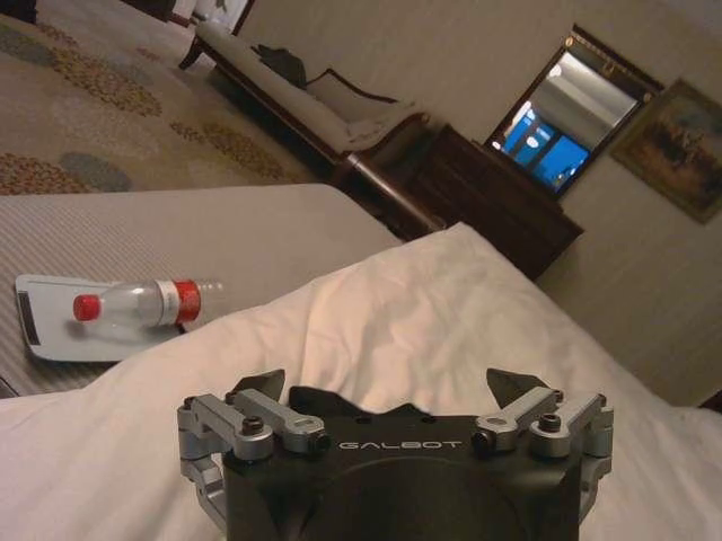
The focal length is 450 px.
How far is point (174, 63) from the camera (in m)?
3.260
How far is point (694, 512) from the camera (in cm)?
82.3
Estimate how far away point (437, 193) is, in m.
3.093
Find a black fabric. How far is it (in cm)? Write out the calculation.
Position in the image: (287, 64)
Opposite edges: (259, 45), (306, 79)
Span in pixels = √((306 - 259)² + (79 - 45)²) = 58 px
True span ≈ 45.7 cm
Depth = focal length × true span / span in pixels = 450 × 45.7 / 58 = 354.6 cm
